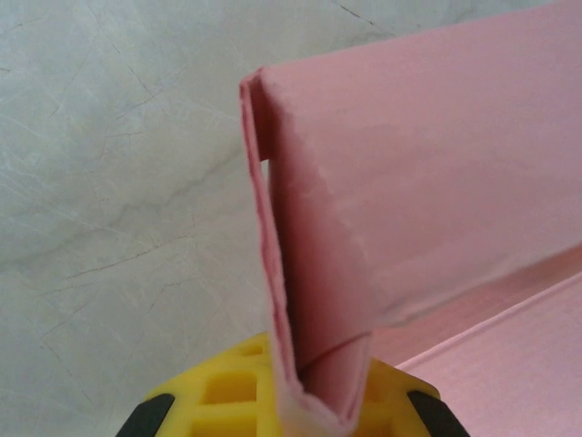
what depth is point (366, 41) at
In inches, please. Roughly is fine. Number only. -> 6
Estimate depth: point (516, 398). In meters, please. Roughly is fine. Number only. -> 0.14
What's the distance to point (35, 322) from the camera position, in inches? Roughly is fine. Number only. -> 5
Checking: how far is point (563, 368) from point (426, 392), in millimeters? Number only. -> 127
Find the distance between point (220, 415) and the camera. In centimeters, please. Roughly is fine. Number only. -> 6
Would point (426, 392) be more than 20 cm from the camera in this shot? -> Nope.
